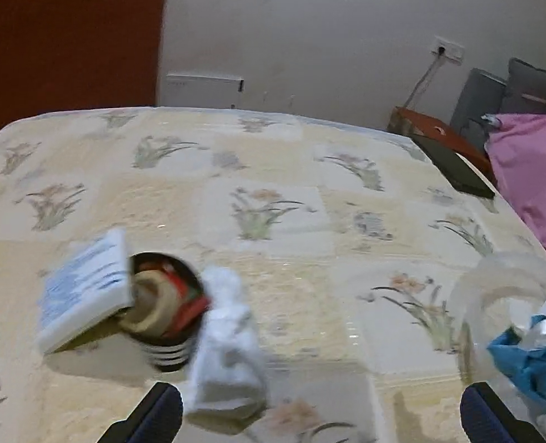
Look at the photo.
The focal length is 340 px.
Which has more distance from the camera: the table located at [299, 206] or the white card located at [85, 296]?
Farther: the table
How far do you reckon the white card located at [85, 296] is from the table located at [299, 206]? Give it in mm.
Close to 205 mm.
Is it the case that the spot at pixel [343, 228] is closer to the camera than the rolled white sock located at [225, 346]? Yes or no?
no
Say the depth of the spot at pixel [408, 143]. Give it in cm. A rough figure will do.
Around 51 cm.
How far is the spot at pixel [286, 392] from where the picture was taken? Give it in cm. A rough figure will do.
The depth is 17 cm.
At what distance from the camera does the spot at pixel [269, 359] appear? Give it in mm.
That's 190 mm.
